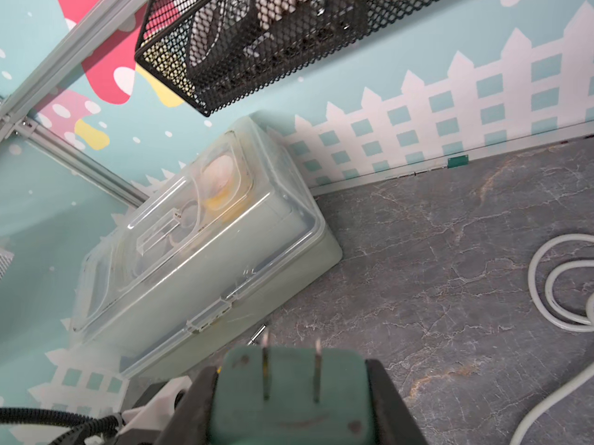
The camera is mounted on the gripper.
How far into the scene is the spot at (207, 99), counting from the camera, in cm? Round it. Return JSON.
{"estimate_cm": 29}

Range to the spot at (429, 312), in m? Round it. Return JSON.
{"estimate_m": 0.43}

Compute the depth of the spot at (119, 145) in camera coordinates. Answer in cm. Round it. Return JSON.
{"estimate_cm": 67}

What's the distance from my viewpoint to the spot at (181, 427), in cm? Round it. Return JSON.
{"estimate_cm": 7}

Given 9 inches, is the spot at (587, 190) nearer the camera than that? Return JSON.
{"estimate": false}

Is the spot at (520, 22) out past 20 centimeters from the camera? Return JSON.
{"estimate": true}

